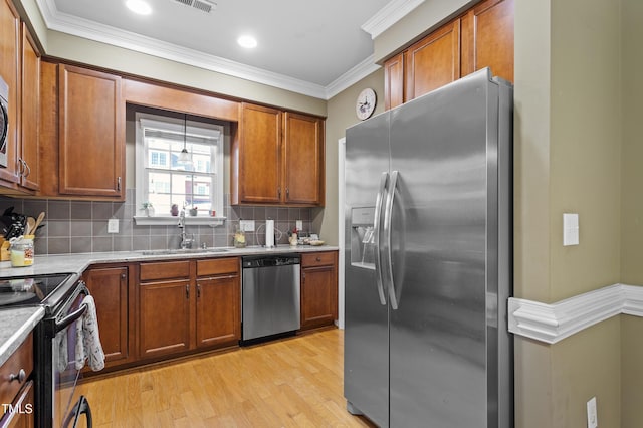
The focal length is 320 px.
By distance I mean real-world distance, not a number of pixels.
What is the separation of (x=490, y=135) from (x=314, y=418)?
1.93m

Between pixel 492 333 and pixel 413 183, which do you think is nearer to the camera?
pixel 492 333

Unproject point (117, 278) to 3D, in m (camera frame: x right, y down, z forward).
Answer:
(-1.66, 0.53, 2.63)

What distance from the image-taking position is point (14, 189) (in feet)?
6.97

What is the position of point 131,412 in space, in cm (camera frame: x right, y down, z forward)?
(-124, 130, 211)

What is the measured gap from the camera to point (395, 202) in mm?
1733

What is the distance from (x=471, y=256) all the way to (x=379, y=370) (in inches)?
35.8

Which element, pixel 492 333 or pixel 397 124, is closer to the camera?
pixel 492 333

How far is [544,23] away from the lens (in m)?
1.28

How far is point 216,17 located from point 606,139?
9.08 feet

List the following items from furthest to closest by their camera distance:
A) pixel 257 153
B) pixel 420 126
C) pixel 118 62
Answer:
pixel 257 153
pixel 118 62
pixel 420 126

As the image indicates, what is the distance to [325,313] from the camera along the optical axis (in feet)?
12.3

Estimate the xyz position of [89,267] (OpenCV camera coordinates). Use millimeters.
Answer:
(-1805, 419, 2521)

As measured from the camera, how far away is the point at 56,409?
1.22m

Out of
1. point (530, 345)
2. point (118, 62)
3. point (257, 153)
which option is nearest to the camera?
point (530, 345)

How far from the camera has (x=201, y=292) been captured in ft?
9.82

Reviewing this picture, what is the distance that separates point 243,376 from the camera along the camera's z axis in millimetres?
2609

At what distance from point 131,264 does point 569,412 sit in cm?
296

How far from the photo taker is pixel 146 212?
3312 millimetres

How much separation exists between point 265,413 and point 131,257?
1.66 meters

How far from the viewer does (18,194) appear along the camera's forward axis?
99.0 inches

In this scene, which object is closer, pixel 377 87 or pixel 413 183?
pixel 413 183

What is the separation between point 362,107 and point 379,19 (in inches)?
38.0
